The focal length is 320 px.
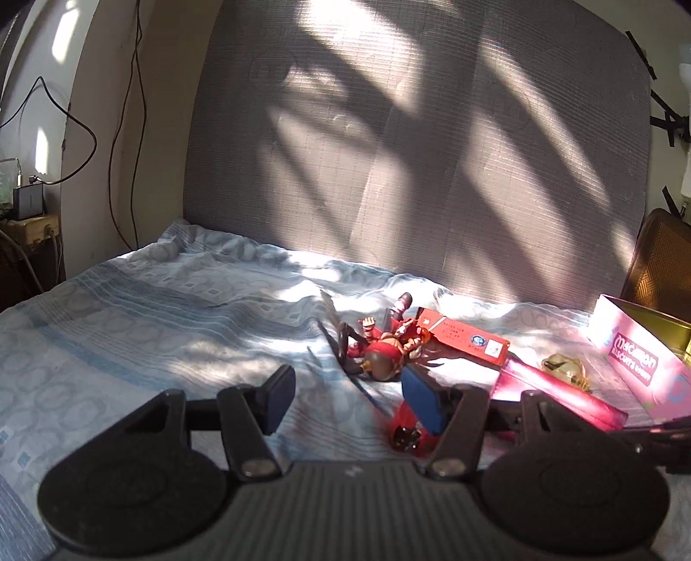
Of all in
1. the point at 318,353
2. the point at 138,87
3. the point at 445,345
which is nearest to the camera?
the point at 318,353

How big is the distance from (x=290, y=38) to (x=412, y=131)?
0.235 meters

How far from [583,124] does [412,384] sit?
496mm

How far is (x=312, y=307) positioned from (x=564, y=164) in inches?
16.45

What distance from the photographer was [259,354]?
231 millimetres

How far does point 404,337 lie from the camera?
27.0 cm

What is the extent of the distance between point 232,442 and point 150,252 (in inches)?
15.68

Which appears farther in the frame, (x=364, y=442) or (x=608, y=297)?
(x=608, y=297)

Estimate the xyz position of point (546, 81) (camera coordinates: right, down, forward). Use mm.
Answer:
(284, -319, 332)

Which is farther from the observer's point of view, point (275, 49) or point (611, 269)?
point (611, 269)

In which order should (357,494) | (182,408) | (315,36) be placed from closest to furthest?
(357,494)
(182,408)
(315,36)

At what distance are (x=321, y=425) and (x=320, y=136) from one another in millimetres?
380

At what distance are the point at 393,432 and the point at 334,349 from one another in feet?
0.296

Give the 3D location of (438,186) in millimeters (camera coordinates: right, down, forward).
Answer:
(118, -154, 421)

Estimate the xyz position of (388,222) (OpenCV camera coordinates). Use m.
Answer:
(0.049, -0.107, 0.449)

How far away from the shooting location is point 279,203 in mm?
453

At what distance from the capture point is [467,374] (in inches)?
10.35

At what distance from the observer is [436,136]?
1.292 ft

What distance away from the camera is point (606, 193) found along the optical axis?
0.380m

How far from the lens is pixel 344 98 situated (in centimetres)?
38.7

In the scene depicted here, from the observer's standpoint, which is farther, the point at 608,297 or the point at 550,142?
the point at 608,297

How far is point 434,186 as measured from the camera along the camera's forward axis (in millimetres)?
422

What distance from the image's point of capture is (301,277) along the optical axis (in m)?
0.416
